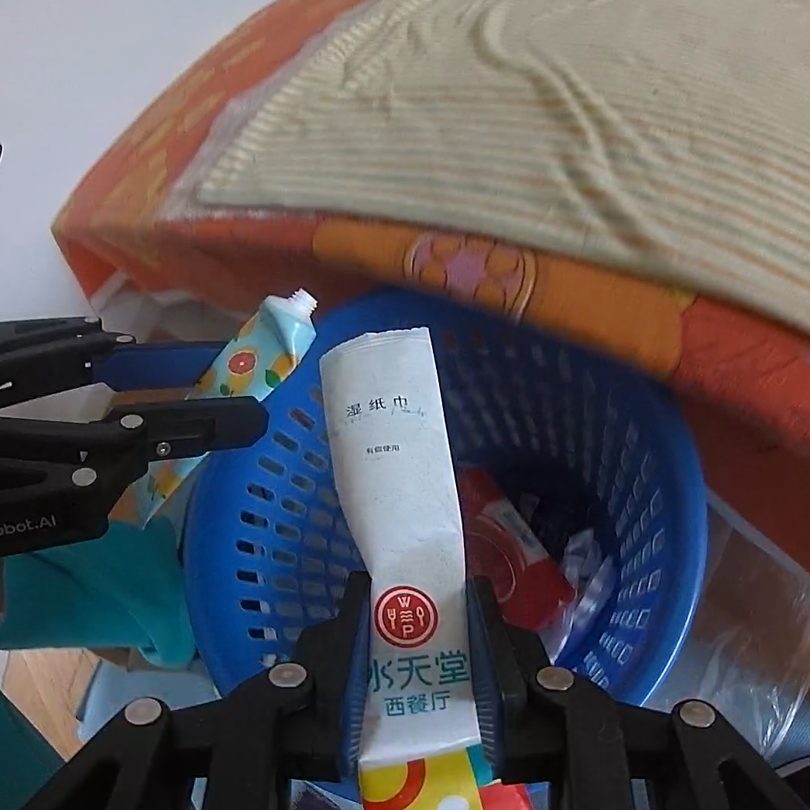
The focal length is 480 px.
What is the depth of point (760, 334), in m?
0.12
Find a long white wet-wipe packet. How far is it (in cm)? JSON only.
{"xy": [379, 382], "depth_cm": 14.5}
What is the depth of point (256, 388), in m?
0.16
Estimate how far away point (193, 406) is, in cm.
14.0
